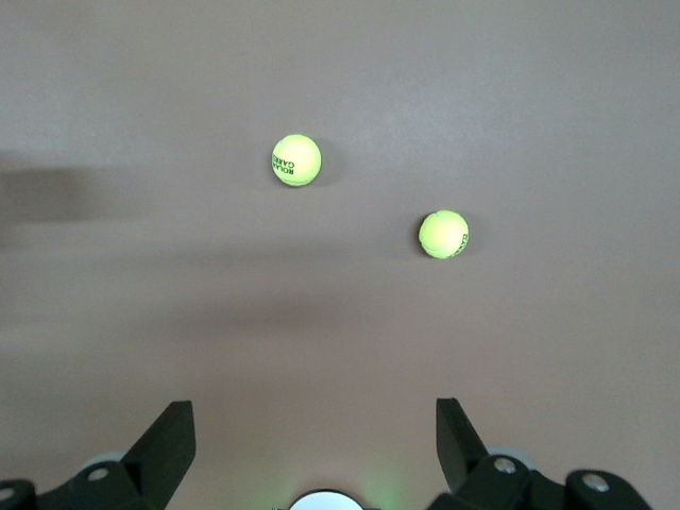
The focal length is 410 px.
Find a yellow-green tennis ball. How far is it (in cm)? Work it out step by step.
Position in the image: (295, 156)
Endpoints: (296, 134), (296, 186)
Apparent span = 186 − 134 = 52 px
Real span ≈ 6.9 cm
Distance = focal length × real span ÷ apparent span = 410 × 6.9 ÷ 52 = 54.4 cm
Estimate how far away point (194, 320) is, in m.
0.648
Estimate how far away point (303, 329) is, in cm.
64.8
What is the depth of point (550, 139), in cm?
58.9
